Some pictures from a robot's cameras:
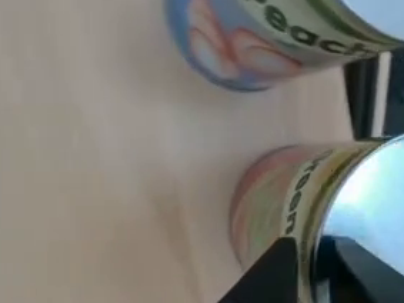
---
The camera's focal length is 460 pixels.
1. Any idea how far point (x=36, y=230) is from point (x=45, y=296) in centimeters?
2.3 centimetres
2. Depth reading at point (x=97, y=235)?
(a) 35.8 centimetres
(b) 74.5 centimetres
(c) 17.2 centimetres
(c) 17.2 centimetres
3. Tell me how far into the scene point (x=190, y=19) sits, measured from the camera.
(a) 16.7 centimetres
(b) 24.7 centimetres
(a) 16.7 centimetres
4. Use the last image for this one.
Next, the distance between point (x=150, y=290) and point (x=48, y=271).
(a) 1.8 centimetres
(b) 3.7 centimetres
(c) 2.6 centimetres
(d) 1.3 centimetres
(b) 3.7 centimetres
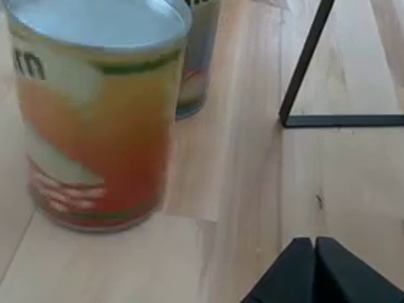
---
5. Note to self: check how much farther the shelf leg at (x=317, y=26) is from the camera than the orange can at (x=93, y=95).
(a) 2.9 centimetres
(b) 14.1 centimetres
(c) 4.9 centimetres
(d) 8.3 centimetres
(d) 8.3 centimetres
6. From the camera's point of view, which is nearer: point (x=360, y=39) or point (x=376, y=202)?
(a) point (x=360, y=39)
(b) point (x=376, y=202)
(b) point (x=376, y=202)
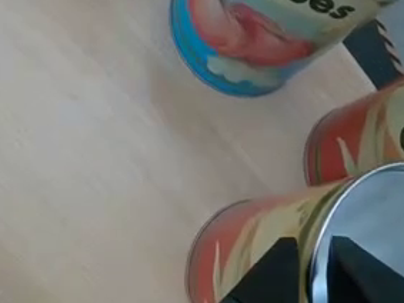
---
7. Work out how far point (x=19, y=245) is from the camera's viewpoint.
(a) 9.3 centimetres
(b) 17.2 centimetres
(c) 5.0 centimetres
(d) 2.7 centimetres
(b) 17.2 centimetres
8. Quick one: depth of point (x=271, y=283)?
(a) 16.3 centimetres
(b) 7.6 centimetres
(b) 7.6 centimetres
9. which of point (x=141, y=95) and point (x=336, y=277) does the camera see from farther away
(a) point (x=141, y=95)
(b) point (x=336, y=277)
(a) point (x=141, y=95)
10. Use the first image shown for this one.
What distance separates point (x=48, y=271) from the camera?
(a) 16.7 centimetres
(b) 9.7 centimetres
(a) 16.7 centimetres
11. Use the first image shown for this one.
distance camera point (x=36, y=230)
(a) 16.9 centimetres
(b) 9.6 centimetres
(a) 16.9 centimetres
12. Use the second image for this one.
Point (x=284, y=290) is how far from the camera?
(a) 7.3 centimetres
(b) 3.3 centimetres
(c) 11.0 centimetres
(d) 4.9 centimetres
(a) 7.3 centimetres
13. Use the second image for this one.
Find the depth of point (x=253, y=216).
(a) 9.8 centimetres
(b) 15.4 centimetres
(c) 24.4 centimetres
(c) 24.4 centimetres
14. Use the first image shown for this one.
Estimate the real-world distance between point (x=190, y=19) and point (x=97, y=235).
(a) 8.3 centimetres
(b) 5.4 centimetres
(a) 8.3 centimetres
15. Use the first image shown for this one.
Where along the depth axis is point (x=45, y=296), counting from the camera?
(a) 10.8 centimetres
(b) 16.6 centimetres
(b) 16.6 centimetres
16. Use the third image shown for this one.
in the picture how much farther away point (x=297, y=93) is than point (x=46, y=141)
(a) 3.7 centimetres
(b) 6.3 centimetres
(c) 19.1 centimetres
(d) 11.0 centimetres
(a) 3.7 centimetres
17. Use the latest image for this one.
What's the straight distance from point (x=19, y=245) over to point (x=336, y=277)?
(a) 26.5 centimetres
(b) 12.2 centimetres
(b) 12.2 centimetres
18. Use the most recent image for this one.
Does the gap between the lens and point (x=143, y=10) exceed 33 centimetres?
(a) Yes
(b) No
(b) No
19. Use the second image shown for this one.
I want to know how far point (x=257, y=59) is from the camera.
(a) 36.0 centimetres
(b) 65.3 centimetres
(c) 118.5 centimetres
(a) 36.0 centimetres
